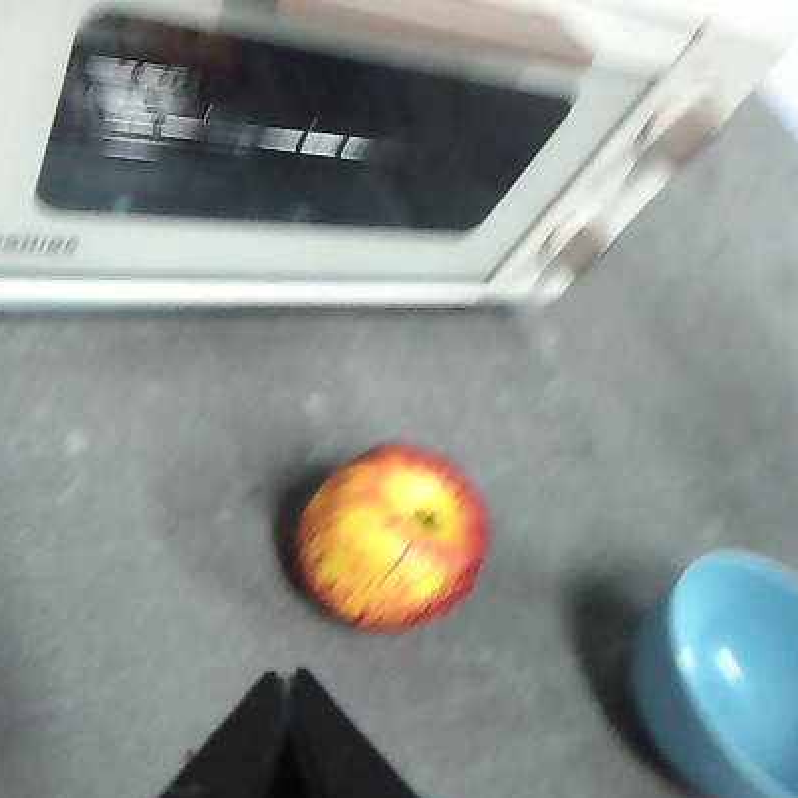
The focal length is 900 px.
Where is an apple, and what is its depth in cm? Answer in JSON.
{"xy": [396, 527], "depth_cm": 34.5}
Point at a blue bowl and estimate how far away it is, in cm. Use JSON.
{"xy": [761, 695], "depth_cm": 44.3}
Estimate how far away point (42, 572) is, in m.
0.342
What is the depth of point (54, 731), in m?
0.312
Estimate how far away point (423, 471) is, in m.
0.364
